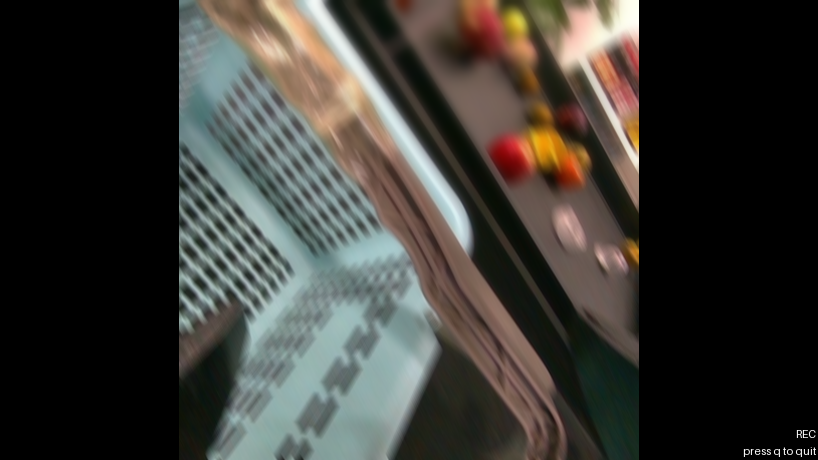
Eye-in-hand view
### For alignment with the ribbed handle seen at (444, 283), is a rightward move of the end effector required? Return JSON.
{"answer": true}

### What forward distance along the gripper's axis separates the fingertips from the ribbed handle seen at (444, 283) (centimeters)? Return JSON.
{"answer_cm": 1.8}

